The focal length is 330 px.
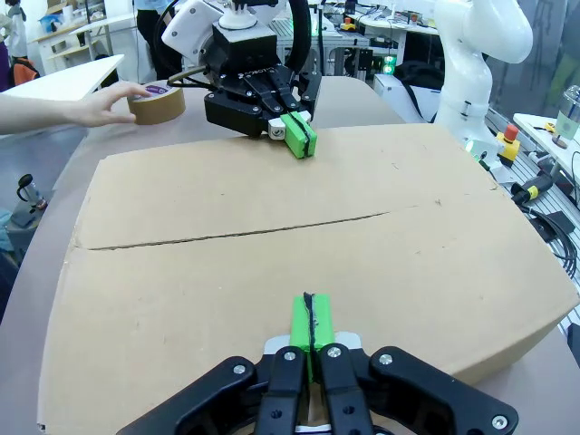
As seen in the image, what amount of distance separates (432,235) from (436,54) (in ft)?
7.473

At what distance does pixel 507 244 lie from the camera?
0.197 m

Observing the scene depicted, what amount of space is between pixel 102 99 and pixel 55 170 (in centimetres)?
204.2

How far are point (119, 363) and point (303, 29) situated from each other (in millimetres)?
327

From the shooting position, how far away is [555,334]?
0.808ft

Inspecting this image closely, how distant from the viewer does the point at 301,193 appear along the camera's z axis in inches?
9.43

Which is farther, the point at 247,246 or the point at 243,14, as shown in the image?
the point at 243,14

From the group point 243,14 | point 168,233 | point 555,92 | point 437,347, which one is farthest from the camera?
point 555,92

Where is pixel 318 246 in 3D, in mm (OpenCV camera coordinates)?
(19, 16, 203)

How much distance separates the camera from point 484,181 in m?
0.256

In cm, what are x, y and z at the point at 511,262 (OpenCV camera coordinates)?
(15.2, 2.8, 18.6)

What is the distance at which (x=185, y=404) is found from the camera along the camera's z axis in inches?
3.08

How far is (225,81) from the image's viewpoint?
0.301 metres

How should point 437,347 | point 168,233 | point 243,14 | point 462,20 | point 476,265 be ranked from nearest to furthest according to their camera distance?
1. point 437,347
2. point 476,265
3. point 168,233
4. point 243,14
5. point 462,20

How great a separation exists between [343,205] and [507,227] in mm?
129

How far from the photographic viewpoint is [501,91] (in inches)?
110.27

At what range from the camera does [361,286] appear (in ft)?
0.574

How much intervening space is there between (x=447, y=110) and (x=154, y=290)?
67.8cm

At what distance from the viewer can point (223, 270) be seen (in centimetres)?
18.7

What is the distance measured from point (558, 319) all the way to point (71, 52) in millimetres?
4010

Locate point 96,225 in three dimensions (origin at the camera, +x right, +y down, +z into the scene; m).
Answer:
(-0.141, 0.003, 0.213)
